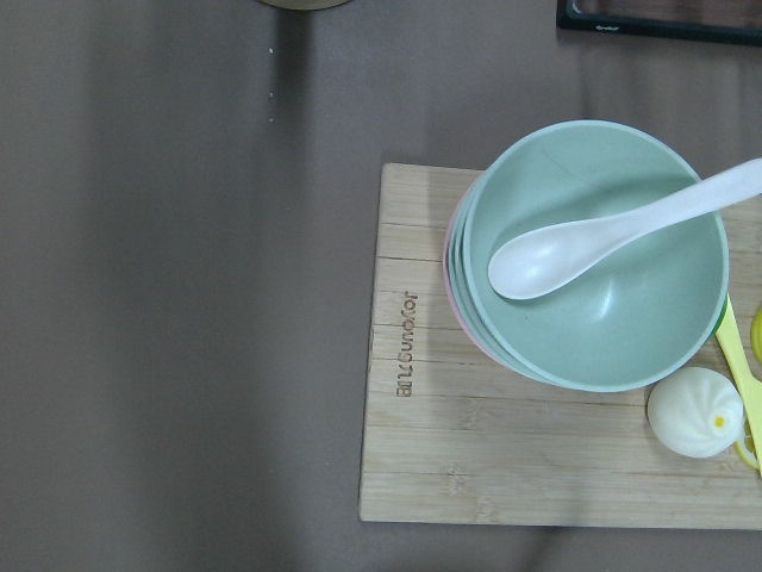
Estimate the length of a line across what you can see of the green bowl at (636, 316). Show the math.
Physical size ≈ 13.5 cm
Opposite edges: (528, 136), (660, 378)
Size in the image = √((660 − 528)² + (378 − 136)²) = 276 px
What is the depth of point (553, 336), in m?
0.314
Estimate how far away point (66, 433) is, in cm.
35.8
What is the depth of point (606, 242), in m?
0.298
